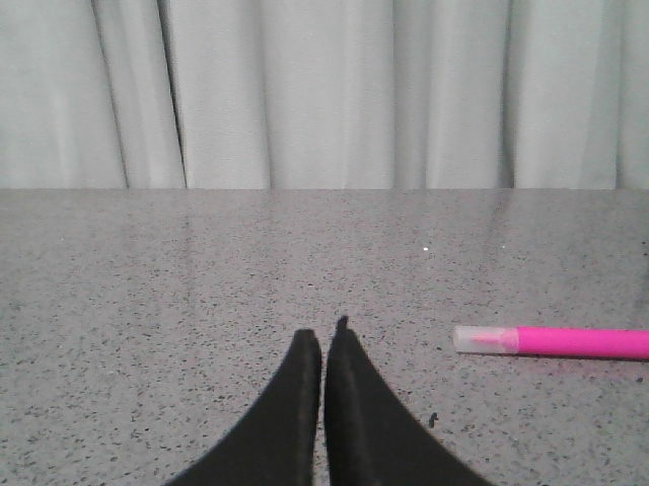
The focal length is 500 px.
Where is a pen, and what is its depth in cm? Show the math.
Pixel: (553, 341)
Edges: (550, 354), (551, 327)
Size in pixels = √((551 - 550)² + (354 - 327)²) = 27 px
True size ≈ 1.6 cm
Distance = focal length · true size / size in pixels = 500 · 1.6 / 27 = 29.6 cm
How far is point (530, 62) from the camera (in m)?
0.604
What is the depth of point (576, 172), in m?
0.637
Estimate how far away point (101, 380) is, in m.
0.274
